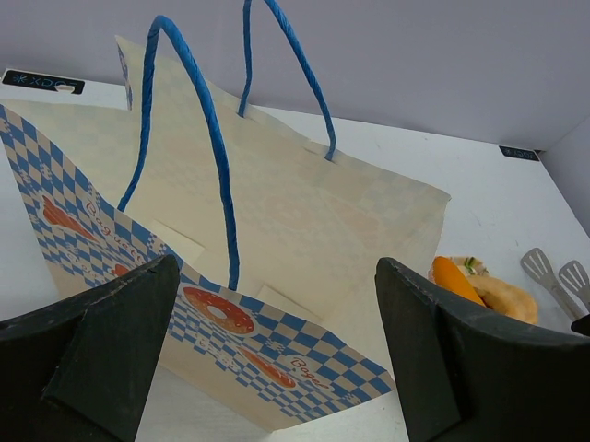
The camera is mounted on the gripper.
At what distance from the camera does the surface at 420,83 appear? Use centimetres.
68.1 cm, roughly.

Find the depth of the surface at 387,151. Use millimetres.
716 mm or so.

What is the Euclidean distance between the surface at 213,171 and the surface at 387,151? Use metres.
It's about 0.456 m.

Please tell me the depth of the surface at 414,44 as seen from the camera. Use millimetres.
I'd estimate 612 mm.

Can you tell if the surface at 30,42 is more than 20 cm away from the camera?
Yep.

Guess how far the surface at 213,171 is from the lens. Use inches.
I'd say 14.2 in.

